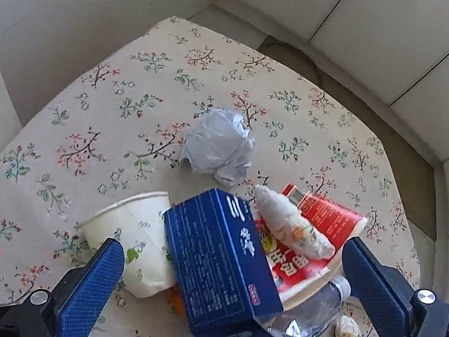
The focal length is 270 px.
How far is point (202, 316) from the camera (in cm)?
16.8
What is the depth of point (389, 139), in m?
0.95
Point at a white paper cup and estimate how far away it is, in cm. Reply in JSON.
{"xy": [131, 231], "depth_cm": 20.1}
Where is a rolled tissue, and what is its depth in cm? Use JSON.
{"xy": [292, 222], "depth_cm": 22.4}
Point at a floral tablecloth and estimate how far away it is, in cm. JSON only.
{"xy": [40, 161], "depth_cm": 22.3}
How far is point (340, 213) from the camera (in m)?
0.25
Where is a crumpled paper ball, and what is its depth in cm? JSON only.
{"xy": [218, 144], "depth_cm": 24.2}
